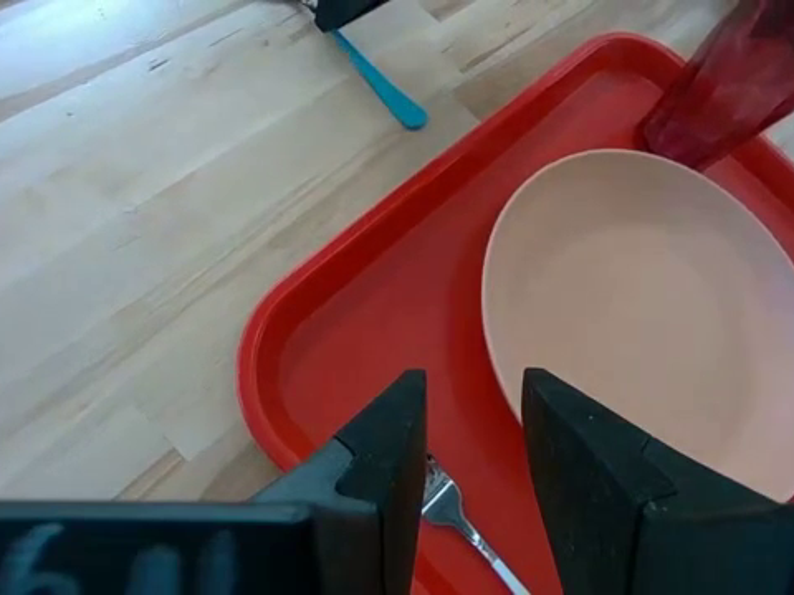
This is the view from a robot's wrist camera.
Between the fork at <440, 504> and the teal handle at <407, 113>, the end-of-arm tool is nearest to the fork.
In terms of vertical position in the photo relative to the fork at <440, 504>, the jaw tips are further up.
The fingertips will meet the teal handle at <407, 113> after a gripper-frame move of 1.1 inches to the left, 2.1 inches up and 12.3 inches forward.
